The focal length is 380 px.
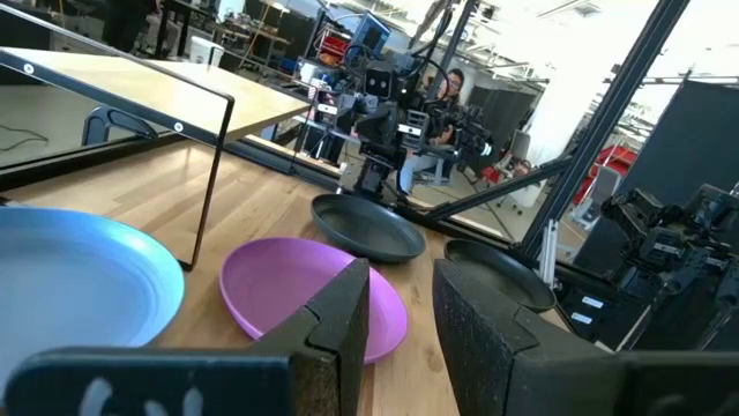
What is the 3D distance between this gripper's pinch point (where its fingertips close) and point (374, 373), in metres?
0.27

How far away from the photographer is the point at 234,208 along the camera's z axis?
536 mm

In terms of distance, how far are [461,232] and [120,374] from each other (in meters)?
0.79

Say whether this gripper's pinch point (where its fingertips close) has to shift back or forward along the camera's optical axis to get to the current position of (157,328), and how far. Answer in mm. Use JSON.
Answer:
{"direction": "forward", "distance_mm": 150}

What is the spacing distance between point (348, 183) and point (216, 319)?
0.47 m

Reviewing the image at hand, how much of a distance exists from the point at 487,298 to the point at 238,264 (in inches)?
13.72

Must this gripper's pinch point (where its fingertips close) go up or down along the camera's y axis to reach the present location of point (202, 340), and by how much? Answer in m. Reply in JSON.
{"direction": "down", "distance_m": 0.086}

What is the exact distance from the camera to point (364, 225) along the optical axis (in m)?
0.65

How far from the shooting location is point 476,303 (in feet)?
0.25

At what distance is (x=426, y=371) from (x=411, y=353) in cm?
2.5

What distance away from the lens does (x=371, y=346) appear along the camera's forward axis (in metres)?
0.35

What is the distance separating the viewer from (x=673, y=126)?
82.34 inches

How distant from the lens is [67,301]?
11.16 inches

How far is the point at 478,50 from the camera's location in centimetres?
431.0

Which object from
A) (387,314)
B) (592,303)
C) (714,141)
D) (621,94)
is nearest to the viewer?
(387,314)

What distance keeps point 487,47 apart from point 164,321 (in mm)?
4712

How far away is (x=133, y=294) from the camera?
0.31 meters

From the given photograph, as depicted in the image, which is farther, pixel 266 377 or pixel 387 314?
pixel 387 314

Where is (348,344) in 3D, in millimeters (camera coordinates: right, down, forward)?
(-4, 23, 63)

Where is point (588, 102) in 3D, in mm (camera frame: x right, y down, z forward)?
(2366, -1191, 4055)

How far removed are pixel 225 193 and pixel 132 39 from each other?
17.085 ft

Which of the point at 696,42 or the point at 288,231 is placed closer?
the point at 288,231

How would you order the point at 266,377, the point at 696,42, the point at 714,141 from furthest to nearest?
the point at 696,42 → the point at 714,141 → the point at 266,377

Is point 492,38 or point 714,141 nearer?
point 714,141

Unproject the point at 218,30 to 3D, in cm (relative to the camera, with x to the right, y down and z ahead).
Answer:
(-195.7, -230.8, 474.3)

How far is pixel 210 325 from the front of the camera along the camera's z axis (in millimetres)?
321

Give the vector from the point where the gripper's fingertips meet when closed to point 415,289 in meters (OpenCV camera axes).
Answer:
(0.049, 0.088, 0.403)
